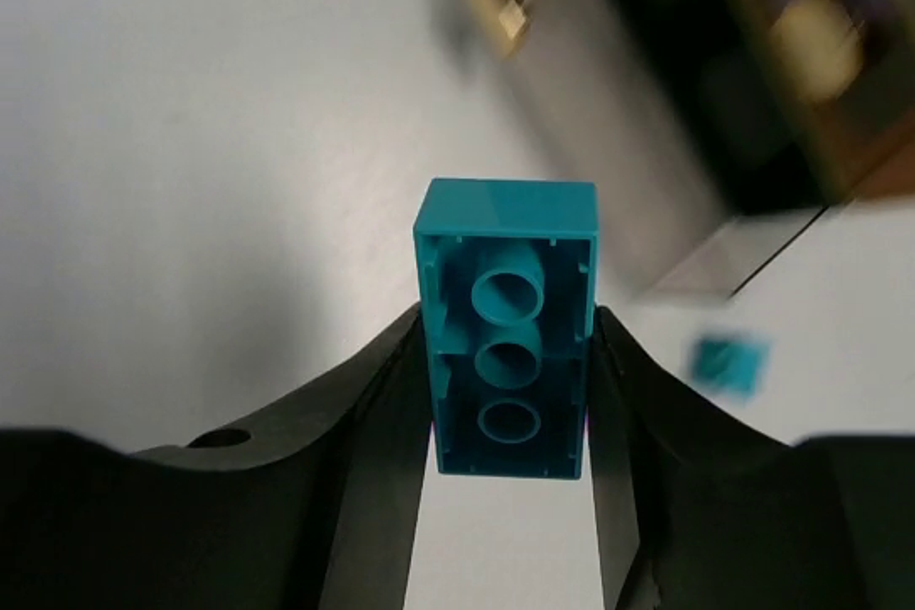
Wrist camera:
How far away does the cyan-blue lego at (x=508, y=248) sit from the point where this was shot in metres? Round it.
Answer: 0.12 m
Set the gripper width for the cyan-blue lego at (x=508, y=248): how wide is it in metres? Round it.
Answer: 0.03 m
